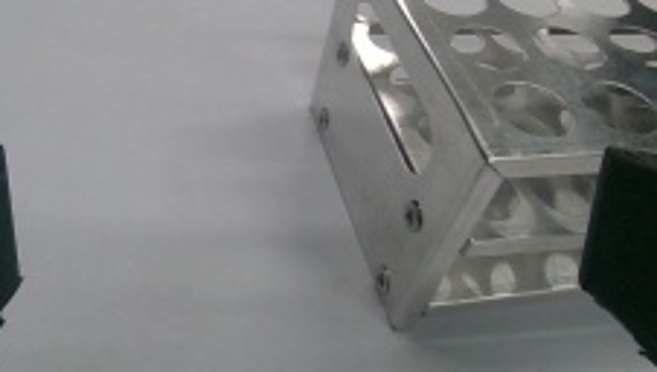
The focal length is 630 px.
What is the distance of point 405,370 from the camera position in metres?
0.183

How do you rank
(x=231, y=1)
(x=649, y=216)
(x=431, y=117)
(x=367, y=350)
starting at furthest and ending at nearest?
(x=231, y=1) → (x=367, y=350) → (x=431, y=117) → (x=649, y=216)

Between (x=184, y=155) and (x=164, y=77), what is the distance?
4.6cm

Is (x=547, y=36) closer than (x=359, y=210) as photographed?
Yes

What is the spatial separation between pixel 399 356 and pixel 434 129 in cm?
6.7

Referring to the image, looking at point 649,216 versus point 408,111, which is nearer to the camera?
point 649,216

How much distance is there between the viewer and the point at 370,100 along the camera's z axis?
7.78 inches

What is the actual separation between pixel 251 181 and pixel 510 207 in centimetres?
8.9

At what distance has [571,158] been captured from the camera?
5.84 inches

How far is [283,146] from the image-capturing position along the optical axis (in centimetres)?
23.6

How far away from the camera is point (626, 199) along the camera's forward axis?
98 millimetres

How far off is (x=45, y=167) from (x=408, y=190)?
0.121 m

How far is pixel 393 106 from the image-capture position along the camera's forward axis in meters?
0.190

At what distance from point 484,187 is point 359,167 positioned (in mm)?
66

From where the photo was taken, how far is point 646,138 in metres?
0.158

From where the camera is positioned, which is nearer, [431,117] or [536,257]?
[431,117]

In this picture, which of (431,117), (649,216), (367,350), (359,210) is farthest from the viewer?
(359,210)

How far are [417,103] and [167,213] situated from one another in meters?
0.086

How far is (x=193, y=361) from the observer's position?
0.557 feet

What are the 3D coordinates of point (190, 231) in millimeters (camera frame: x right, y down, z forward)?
(-45, 15, 200)

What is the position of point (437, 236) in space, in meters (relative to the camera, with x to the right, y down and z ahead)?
(0.026, 0.013, 0.165)

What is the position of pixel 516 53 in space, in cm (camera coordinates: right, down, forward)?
(4.7, -3.4, 16.8)

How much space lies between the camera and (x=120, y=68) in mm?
248
